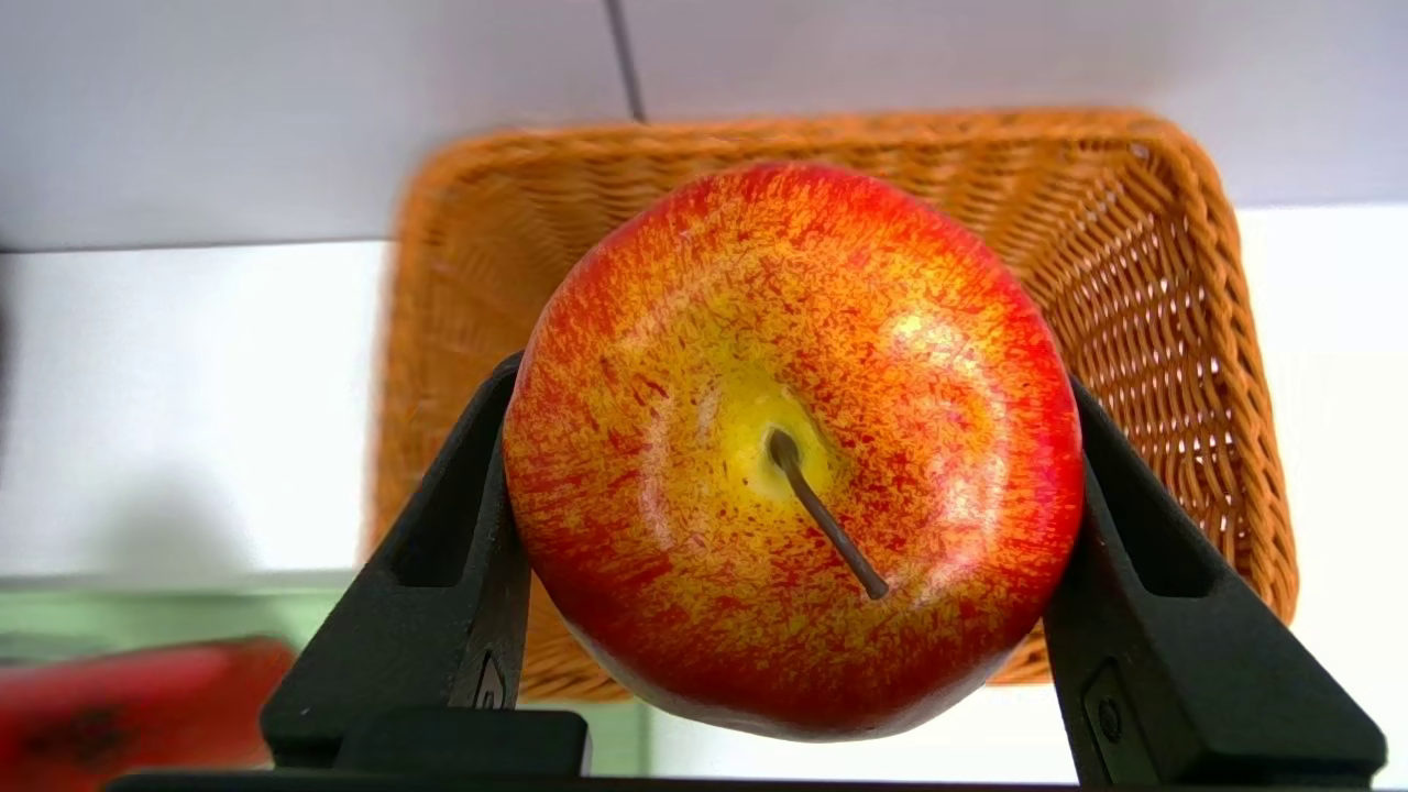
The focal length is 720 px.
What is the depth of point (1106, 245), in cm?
27.9
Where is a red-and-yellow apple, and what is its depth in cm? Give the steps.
Pixel: (793, 451)
Opposite edges: (564, 616), (1030, 301)
Apparent span = √((1030 − 564)² + (616 − 301)²) = 562 px
True span ≈ 6.6 cm
Distance = focal length × true span ÷ apparent span = 720 × 6.6 ÷ 562 = 8.5 cm
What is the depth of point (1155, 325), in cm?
26.1
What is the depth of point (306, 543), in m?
0.33
